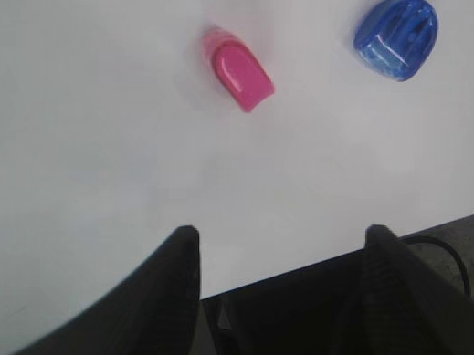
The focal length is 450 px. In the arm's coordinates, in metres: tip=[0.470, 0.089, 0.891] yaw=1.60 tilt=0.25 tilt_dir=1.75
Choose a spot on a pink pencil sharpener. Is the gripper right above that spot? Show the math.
Pink pencil sharpener: pixel (236, 66)
Where the gripper would land: (221, 124)
Error right in the image ≈ 0.002 m
Error up in the image ≈ 0.037 m
Image right, in the arm's axes = (cos(yaw), sin(yaw)) = (cos(1.60), sin(1.60)) = (-0.029, 1.000)
Image up, in the arm's axes = (-sin(yaw), cos(yaw)) = (-1.000, -0.029)
Move = error right × image right + error up × image up = 0.002 × (-0.029, 1.000) + 0.037 × (-1.000, -0.029) = (-0.037, 0.001) m
Goal = tip + move = (0.470, 0.089) + (-0.037, 0.001) = (0.433, 0.090) m
Distance to move = √((-0.037)² + 0.001²) = 0.037 m
Lined up (within 0.02 m)? 0.037 ≥ 0.02, so no
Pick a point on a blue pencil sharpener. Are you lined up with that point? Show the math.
Blue pencil sharpener: pixel (395, 40)
Where the gripper would land: (221, 124)
Error right in the image ≈ 0.088 m
Error up in the image ≈ 0.043 m
Image right, in the arm's axes = (cos(yaw), sin(yaw)) = (cos(1.60), sin(1.60)) = (-0.029, 1.000)
Image up, in the arm's axes = (-sin(yaw), cos(yaw)) = (-1.000, -0.029)
Move = error right × image right + error up × image up = 0.088 × (-0.029, 1.000) + 0.043 × (-1.000, -0.029) = (-0.046, 0.087) m
Goal = tip + move = (0.470, 0.089) + (-0.046, 0.087) = (0.424, 0.176) m
Distance to move = √((-0.046)² + 0.087²) = 0.098 m
Lined up (within 0.02 m)? 0.098 ≥ 0.02, so no
